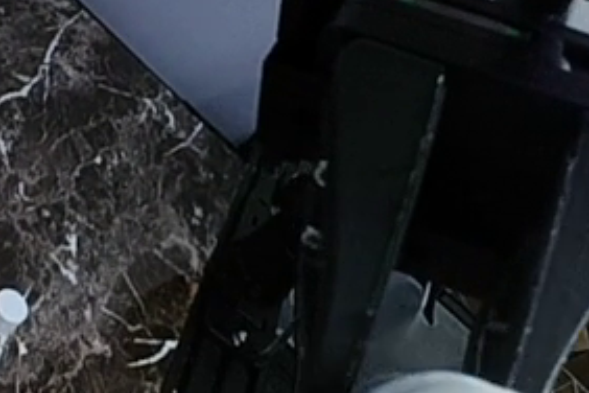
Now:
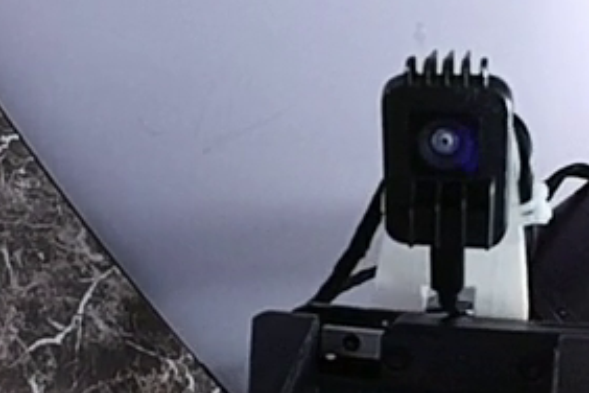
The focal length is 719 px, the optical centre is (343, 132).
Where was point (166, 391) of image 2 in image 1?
[144, 132]
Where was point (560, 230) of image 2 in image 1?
moved
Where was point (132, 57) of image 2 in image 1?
out of view
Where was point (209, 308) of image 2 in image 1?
[187, 42]
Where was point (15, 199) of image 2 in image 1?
out of view
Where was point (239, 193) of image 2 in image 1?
out of view
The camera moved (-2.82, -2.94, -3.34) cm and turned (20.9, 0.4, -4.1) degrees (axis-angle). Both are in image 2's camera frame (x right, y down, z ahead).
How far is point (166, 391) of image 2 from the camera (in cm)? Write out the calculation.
In image 1: (144, 132)
Lens distortion: too large to triangulate
Depth by eye ≈ 63.8 cm
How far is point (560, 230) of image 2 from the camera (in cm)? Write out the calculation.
In image 1: it moved, so can't triangulate
Depth by eye ≈ 27.6 cm
